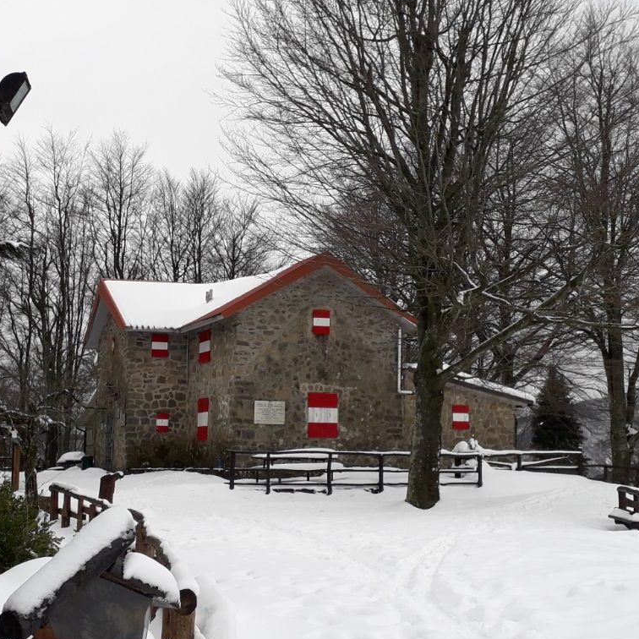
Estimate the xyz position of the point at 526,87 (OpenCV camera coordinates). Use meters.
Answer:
(3.67, -4.13, 15.09)

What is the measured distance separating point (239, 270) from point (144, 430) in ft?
56.3

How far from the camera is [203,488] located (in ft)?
56.1

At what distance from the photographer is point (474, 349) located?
48.1ft

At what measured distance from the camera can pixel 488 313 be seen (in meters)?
19.1

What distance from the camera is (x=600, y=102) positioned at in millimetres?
22021

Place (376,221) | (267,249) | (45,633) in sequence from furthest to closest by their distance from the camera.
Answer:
(267,249)
(376,221)
(45,633)

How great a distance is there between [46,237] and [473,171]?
2468cm

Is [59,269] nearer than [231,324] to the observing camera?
No

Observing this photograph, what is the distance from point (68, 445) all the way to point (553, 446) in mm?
22364

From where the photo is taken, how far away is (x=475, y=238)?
14.3 m

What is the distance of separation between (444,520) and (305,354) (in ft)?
27.8

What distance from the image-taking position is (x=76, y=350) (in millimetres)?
35143

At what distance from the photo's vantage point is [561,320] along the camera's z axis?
14212 mm

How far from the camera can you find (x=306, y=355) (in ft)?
70.1

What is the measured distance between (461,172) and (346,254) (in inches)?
98.2

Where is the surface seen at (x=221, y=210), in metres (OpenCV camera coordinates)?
(-4.86, -5.37, 40.45)

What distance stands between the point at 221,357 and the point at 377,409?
433cm

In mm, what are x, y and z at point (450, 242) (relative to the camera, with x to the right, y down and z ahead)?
(2205, -1309, 14230)

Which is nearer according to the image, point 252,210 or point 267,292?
point 267,292

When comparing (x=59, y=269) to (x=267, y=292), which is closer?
(x=267, y=292)

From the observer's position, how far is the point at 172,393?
23.4 m

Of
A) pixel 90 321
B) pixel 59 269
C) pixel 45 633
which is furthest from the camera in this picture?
pixel 59 269
